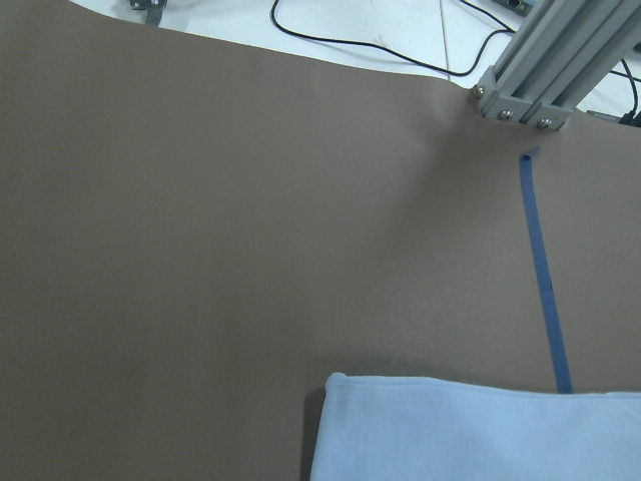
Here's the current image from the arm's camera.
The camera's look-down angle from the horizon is 60°.
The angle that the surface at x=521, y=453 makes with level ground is 2°.
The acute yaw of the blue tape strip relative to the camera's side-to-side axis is 85°.
